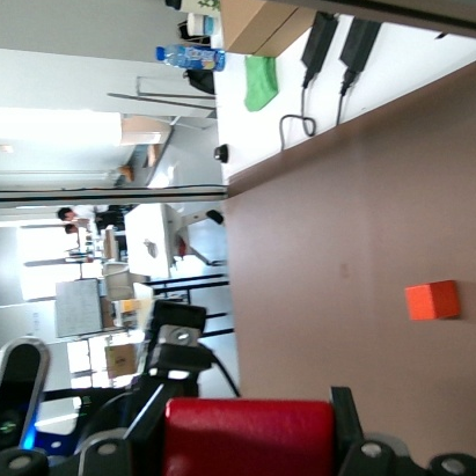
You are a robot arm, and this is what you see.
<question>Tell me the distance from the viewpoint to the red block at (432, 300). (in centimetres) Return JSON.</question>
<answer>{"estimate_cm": 60.6}</answer>
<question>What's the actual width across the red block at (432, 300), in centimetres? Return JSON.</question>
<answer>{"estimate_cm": 6.7}</answer>
